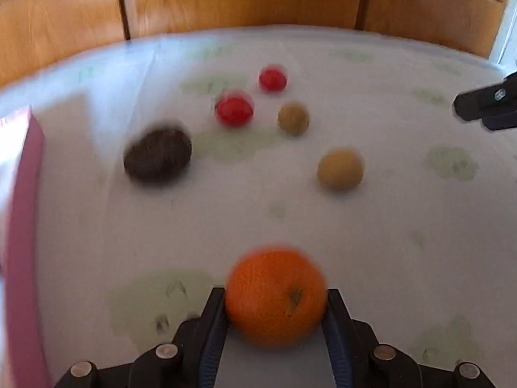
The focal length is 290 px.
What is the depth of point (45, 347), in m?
0.10
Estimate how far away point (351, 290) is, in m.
0.13
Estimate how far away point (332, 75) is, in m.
0.28
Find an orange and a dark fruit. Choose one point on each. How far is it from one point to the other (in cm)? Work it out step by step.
Orange: at (275, 289), depth ≈ 9.6 cm
Dark fruit: at (161, 154), depth ≈ 15.4 cm
Offset across the image ≈ 8.8 cm
Depth offset = 15.4 - 9.6 = 5.8 cm
Distance = sqrt(offset across the image^2 + depth offset^2) = sqrt(8.8^2 + 5.8^2) = 10.5 cm
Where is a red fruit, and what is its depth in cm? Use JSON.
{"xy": [232, 107], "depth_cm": 19.7}
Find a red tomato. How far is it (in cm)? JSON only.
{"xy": [272, 79], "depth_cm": 23.4}
